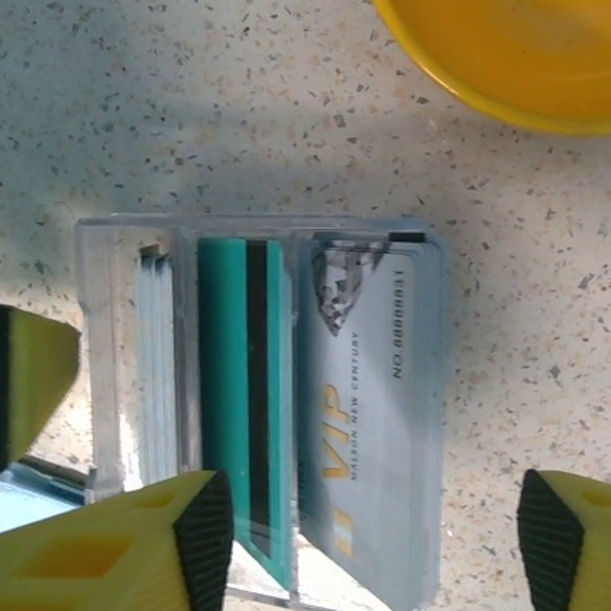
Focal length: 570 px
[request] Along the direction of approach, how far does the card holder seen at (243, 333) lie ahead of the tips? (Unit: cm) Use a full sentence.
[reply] In the gripper's forward direction, the gap from the tips to the card holder seen at (243, 333) measures 6.2 centimeters.
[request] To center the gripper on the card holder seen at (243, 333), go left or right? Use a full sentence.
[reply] To line up with the card holder seen at (243, 333), the gripper must shift left.
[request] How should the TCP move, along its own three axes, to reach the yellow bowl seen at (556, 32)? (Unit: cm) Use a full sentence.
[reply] The gripper should go 5.7 centimeters right, 6.6 centimeters up and 12.5 centimeters forward.
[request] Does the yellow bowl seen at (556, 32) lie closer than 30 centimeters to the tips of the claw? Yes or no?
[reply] Yes
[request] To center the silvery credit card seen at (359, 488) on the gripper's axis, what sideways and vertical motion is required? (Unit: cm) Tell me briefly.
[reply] It's 0.3 centimeters left and 3.6 centimeters down.
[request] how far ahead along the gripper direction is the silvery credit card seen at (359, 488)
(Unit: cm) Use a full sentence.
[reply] In the pointing direction, the distance still to close between the jaws and the silvery credit card seen at (359, 488) is 3.7 centimeters.
